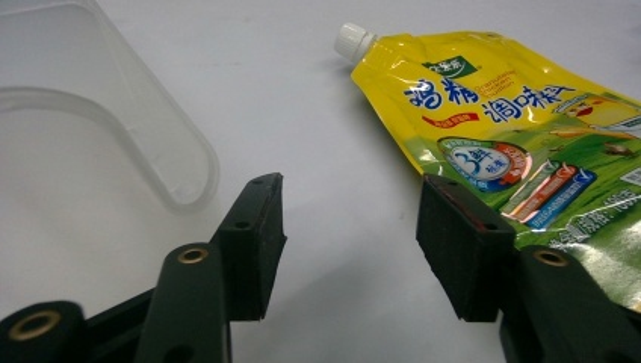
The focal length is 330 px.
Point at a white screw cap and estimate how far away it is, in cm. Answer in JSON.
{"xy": [354, 40], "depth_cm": 20.0}
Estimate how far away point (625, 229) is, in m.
0.10
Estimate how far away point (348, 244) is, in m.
0.13
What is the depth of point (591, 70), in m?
0.23
